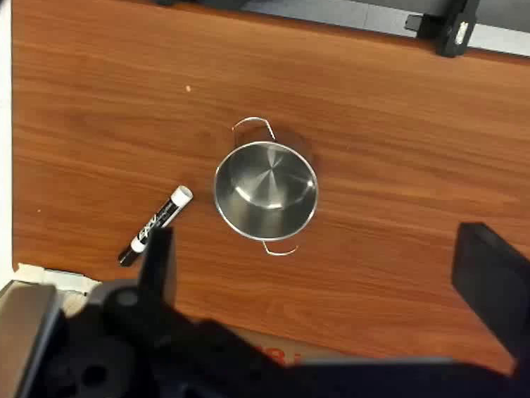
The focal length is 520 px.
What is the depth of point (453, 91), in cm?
46.7
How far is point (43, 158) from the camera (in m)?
0.562
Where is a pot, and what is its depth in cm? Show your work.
Location: (266, 190)
Opposite edges: (217, 167), (313, 215)
Size in the image = sqrt((313 - 217)^2 + (215 - 167)^2) = 107 px
Actual size: about 10.1 cm
Distance from the camera = focal length * actual size / size in the image = 520 * 10.1 / 107 = 49.1 cm
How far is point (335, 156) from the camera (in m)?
0.504
